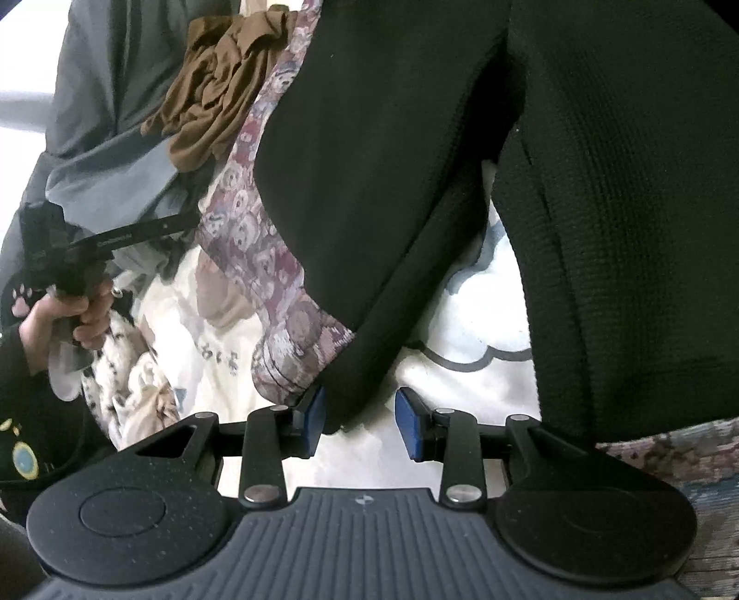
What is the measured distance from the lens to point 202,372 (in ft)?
1.214

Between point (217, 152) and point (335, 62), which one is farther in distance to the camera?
point (217, 152)

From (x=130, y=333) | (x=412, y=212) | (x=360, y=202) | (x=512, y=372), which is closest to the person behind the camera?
(x=512, y=372)

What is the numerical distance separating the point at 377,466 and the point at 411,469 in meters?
0.024

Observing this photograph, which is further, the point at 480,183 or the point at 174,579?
the point at 480,183

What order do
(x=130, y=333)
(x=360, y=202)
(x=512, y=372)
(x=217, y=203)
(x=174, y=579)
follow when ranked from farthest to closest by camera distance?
(x=130, y=333) > (x=217, y=203) > (x=360, y=202) > (x=512, y=372) > (x=174, y=579)

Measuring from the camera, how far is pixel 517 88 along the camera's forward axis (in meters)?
0.110

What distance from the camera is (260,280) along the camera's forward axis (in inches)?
10.79

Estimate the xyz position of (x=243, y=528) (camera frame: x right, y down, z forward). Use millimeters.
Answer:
(-20, 35, 46)

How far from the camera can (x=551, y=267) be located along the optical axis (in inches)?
4.00

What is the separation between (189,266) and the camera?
45.6 centimetres

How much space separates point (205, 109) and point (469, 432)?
50.2 cm

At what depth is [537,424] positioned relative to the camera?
0.084m

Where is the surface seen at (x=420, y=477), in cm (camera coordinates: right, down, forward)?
(2.7, 8.2, 15.6)

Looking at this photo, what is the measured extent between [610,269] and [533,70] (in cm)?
8.4

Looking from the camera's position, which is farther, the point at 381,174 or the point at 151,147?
the point at 151,147

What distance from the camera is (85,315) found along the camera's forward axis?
0.841 ft

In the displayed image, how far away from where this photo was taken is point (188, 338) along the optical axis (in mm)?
414

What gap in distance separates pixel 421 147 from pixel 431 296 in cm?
6.8

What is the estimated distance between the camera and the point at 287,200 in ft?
0.849

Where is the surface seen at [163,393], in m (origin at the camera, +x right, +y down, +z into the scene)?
(-0.326, 0.130, 0.478)

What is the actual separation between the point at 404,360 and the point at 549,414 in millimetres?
79

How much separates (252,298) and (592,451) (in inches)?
10.56
